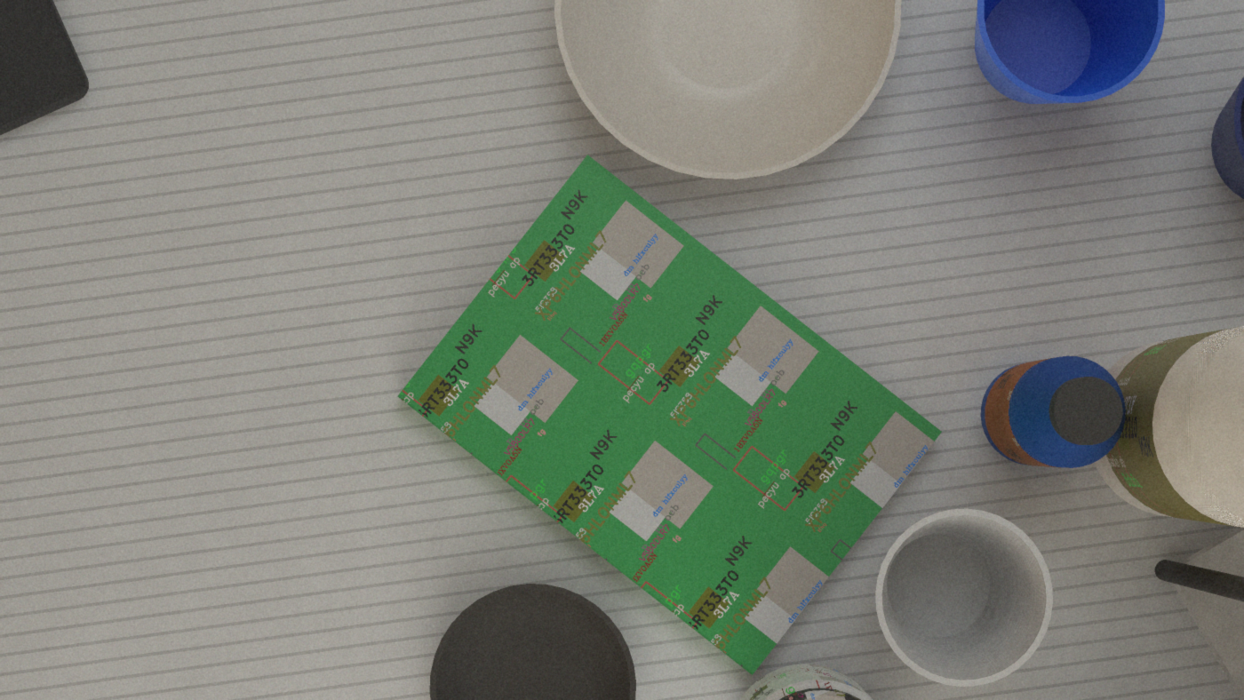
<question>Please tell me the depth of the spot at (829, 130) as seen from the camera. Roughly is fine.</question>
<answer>around 1.2 meters</answer>
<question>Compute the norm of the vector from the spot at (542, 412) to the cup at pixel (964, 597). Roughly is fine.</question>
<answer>around 0.2 meters</answer>
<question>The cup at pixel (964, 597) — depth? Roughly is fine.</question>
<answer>around 1.3 meters</answer>
